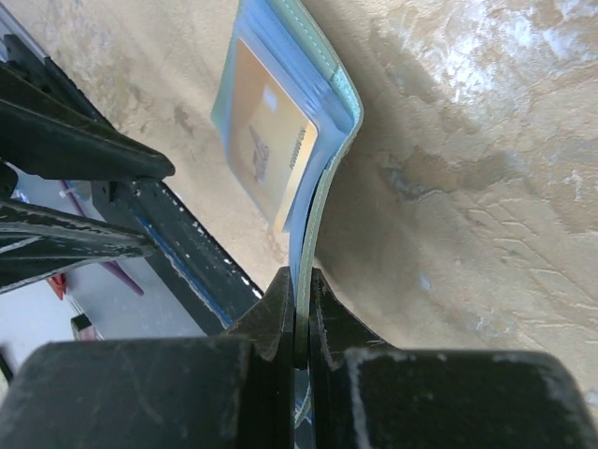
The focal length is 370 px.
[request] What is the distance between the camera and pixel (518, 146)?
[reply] approximately 5 inches
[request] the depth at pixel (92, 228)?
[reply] approximately 5 inches
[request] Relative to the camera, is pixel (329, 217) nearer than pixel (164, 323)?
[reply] yes
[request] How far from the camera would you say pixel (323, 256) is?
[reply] approximately 8 inches
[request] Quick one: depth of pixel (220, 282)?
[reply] approximately 12 inches
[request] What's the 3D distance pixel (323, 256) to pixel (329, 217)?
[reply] approximately 1 inch
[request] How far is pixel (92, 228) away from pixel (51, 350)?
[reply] approximately 4 inches
